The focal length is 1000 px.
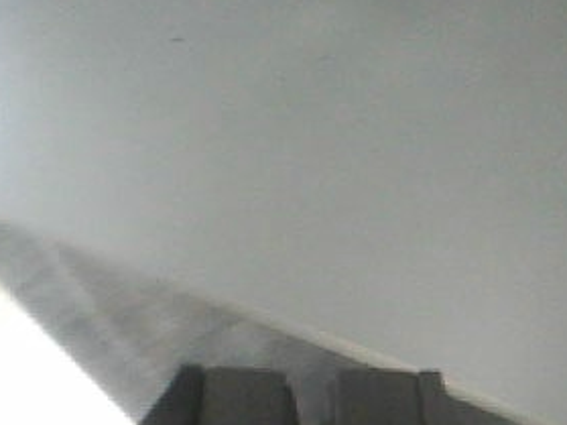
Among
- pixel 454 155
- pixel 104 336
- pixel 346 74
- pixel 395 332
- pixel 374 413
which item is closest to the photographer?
pixel 374 413

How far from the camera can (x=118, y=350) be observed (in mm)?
351

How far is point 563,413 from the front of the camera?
1263 mm

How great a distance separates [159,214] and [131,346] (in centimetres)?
133.0

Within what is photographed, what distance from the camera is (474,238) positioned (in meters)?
1.546

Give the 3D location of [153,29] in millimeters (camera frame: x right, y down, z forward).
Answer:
(-290, -408, 2237)

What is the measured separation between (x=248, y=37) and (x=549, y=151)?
744 mm

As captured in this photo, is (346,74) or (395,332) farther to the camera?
(346,74)

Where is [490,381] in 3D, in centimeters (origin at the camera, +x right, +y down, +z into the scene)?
(27.1, 22.0, 131.7)

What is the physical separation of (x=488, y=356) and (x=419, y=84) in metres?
0.731

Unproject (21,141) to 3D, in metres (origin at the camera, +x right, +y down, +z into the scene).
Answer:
(-0.497, -0.135, 1.904)

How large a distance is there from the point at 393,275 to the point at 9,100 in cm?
95.3

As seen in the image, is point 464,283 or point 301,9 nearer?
point 464,283

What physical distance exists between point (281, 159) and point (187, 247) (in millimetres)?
274

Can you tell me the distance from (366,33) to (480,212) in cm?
66.1

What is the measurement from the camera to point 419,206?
64.01 inches

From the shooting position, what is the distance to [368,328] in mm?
1414

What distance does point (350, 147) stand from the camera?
1784mm

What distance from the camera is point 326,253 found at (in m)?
1.552

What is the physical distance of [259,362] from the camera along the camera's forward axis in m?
0.345

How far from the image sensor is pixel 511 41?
80.22 inches

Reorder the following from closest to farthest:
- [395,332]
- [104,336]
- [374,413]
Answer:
[374,413], [104,336], [395,332]

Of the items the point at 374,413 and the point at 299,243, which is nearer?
the point at 374,413
